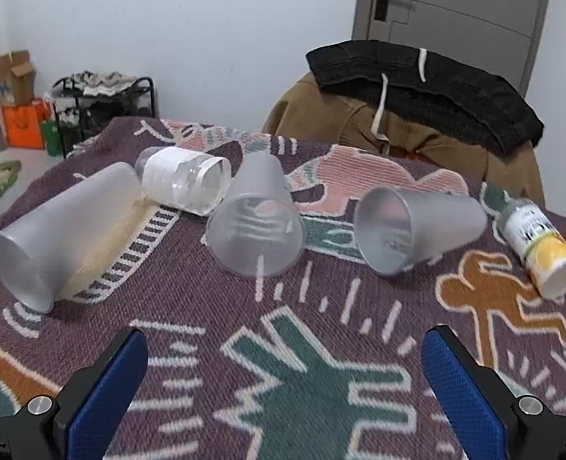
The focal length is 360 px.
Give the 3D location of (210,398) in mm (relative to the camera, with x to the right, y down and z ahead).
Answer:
(-52, 122, 235)

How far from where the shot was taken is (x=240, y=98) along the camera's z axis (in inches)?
69.59

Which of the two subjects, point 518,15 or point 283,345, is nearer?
point 283,345

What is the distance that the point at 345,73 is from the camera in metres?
0.64

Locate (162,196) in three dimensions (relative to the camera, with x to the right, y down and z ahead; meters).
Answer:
(-0.136, -0.037, 0.389)

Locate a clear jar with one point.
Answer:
(185, 180)

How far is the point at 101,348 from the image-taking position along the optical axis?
0.26 metres

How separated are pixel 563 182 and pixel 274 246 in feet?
4.12

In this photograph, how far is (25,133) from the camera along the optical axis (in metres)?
2.02

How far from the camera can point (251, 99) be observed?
1.76 m

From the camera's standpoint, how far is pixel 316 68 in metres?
0.65

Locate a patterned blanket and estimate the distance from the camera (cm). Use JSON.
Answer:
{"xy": [313, 413], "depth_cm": 23.3}

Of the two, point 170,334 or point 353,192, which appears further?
point 353,192

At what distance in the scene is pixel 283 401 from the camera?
0.784 feet

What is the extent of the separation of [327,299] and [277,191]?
0.355 ft

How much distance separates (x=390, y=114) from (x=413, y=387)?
55.0 centimetres

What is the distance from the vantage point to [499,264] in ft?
1.23

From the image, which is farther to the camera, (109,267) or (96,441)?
(109,267)

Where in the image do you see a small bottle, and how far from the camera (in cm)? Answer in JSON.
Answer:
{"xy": [540, 247], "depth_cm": 32.9}

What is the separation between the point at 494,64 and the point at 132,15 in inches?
73.30
